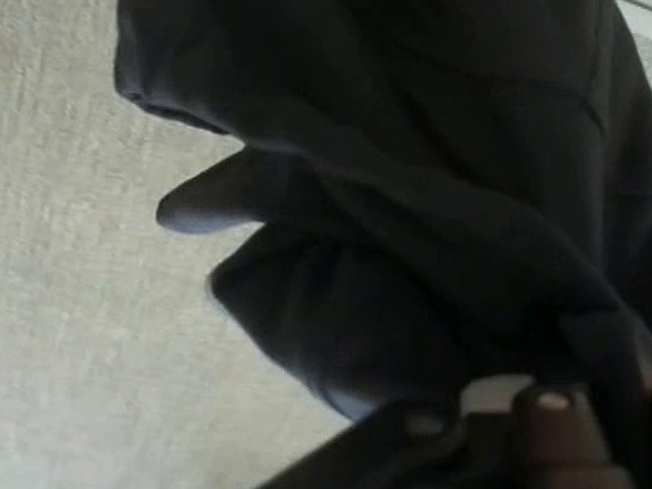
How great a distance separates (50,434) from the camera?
2.229 metres

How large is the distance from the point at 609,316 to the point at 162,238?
1617 millimetres

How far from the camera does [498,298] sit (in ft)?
0.505

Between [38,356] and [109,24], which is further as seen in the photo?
[38,356]

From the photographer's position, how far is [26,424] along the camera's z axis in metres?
2.202

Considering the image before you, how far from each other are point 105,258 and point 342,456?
170.5cm

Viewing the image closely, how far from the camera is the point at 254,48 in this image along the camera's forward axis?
0.170 m

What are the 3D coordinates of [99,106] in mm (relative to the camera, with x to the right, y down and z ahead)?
(-360, -222, 1498)

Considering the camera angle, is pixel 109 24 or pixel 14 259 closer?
pixel 109 24

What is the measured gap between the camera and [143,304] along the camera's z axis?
6.129 feet

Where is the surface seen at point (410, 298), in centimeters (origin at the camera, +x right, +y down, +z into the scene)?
(1.6, 1.0, 16.5)

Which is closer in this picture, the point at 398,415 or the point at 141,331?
the point at 398,415

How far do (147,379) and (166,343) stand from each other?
5.73 inches

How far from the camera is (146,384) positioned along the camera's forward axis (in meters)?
2.081

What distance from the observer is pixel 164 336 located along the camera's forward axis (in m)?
1.951

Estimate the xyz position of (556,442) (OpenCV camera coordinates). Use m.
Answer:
(0.029, 0.025, 0.112)

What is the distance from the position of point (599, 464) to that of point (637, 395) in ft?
0.108

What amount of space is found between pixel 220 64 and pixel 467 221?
0.184 feet

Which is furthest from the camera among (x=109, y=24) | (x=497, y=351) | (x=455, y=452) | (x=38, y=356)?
(x=38, y=356)

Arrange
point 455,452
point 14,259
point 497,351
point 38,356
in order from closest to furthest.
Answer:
point 455,452 → point 497,351 → point 14,259 → point 38,356

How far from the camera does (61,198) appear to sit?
5.420 feet

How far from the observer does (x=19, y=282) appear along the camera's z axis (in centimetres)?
182.6

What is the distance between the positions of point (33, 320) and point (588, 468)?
1916 millimetres
